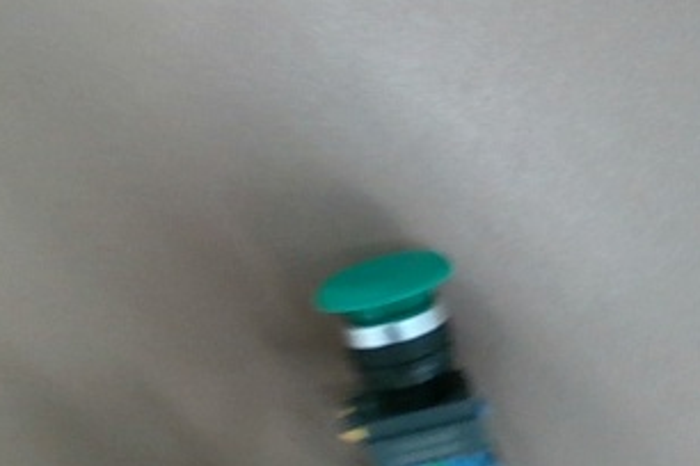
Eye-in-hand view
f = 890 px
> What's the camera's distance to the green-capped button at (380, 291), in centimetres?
23.4
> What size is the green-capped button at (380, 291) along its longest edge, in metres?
0.037
